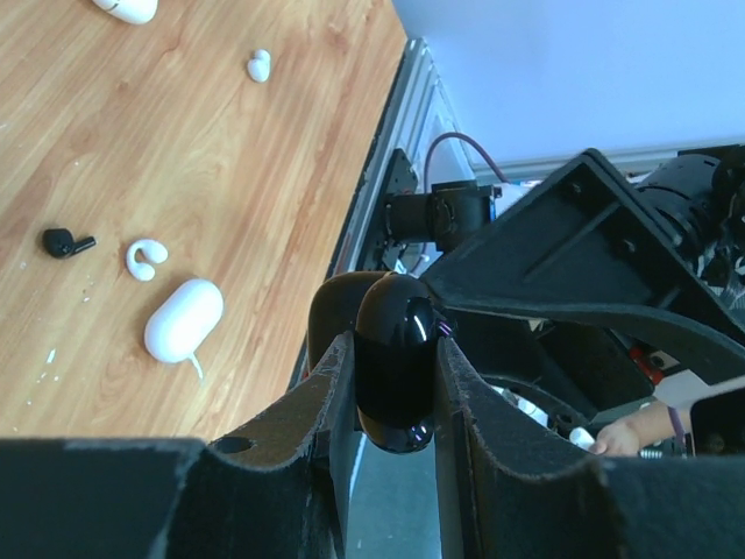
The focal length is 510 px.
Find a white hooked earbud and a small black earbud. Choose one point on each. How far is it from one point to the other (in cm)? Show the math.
White hooked earbud: at (143, 257), depth: about 33.9 cm
Small black earbud: at (64, 243), depth: about 28.5 cm
Offset across the image: about 1.9 cm
Depth offset = 33.9 - 28.5 = 5.4 cm
Distance = sqrt(offset across the image^2 + depth offset^2) = sqrt(1.9^2 + 5.4^2) = 5.7 cm
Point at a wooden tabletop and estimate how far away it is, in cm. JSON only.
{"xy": [75, 140], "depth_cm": 30.1}
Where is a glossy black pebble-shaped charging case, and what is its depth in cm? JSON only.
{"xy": [397, 402], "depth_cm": 13.6}
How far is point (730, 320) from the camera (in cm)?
17.8
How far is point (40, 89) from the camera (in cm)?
28.3
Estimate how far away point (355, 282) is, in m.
0.162
